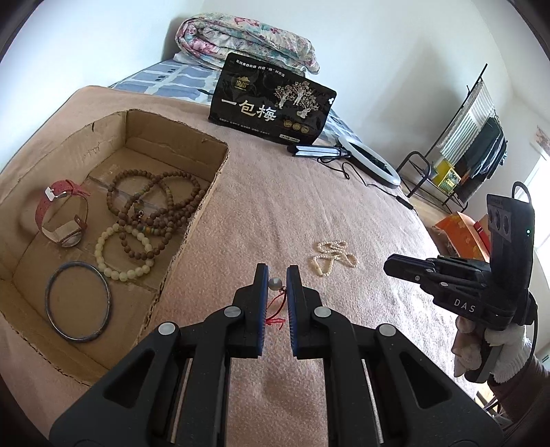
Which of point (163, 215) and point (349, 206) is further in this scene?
point (349, 206)

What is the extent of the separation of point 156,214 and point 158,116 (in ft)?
0.42

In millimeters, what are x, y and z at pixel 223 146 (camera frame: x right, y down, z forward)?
(-60, -80, 229)

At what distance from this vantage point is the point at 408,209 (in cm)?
53.9

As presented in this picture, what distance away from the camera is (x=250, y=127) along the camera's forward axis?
0.41 m

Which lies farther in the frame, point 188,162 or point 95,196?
point 188,162

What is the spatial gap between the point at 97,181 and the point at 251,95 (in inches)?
12.15

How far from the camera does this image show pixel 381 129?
172.9 centimetres

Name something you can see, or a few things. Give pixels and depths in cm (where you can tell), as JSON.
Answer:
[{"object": "dark bangle", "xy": [78, 303]}, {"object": "black snack bag", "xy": [271, 100], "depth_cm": 37.2}, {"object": "red watch", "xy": [61, 213]}, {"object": "cardboard box", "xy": [192, 220], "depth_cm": 14.2}, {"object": "small grey bead", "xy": [275, 284], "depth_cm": 15.0}, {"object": "pale bead bracelet", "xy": [123, 251]}]

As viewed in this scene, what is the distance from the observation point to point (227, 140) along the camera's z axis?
35.9 centimetres

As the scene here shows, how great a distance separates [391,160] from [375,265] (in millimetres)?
2165

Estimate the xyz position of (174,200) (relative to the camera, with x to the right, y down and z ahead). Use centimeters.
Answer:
(-11.2, -1.8, 21.5)

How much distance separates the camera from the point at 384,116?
1.63 meters

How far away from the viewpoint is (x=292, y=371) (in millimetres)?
151

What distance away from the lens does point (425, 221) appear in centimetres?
152.5

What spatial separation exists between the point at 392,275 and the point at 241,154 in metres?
0.29

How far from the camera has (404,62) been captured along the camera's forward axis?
3.964 ft

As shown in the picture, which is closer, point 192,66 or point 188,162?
point 188,162
